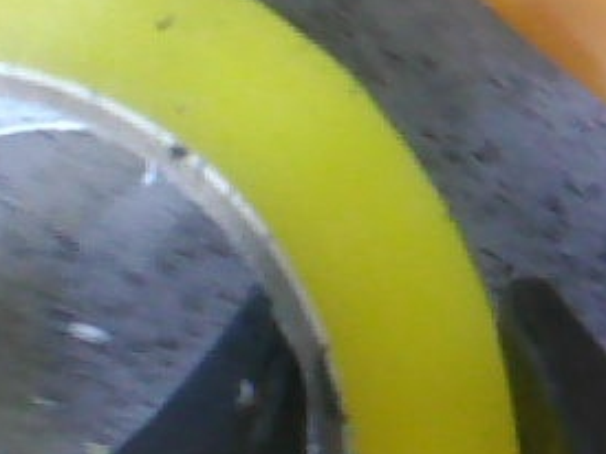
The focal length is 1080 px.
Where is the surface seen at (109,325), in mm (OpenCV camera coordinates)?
(-32, 16, 191)

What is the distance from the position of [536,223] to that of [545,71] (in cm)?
2.6

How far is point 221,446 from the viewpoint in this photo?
3.23 inches

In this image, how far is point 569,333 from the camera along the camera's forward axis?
99 millimetres

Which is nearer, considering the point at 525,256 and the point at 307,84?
the point at 307,84

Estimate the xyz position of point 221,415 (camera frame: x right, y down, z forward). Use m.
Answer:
(-0.006, 0.014, 0.087)

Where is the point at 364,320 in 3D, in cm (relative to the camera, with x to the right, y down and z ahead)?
(0.5, 0.8, 9.5)

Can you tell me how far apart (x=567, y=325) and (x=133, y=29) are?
1.90 inches

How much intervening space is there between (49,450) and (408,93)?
0.085 metres

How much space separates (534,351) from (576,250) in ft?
0.285

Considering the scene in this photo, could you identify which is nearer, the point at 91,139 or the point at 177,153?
the point at 177,153

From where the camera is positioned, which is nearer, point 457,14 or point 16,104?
point 16,104

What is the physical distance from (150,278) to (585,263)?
0.240 feet

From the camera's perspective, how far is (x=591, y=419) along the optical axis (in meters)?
0.083

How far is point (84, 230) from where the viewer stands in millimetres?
191

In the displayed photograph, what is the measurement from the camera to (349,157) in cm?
9.7

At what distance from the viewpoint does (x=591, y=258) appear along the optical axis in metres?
0.178

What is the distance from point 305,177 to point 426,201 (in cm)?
1.1

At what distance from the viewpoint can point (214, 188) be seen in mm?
96

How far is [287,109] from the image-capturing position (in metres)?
0.097

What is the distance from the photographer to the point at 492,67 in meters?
0.179
